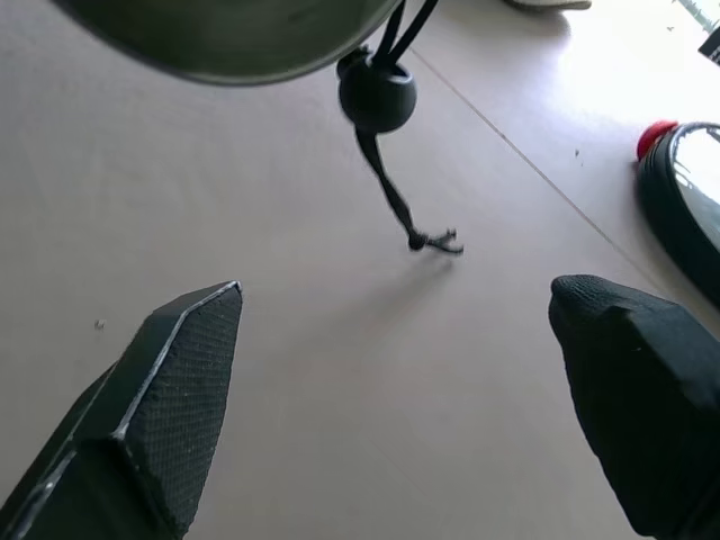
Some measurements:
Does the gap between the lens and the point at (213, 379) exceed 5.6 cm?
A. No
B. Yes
B. Yes
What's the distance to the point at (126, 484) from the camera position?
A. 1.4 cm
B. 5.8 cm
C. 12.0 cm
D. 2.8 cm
B. 5.8 cm
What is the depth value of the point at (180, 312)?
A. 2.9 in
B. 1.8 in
A. 2.9 in
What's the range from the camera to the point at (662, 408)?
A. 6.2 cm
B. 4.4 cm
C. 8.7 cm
A. 6.2 cm
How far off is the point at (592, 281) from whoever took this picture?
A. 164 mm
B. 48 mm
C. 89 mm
C. 89 mm
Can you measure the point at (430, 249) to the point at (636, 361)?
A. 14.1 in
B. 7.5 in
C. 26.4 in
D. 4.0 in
D. 4.0 in
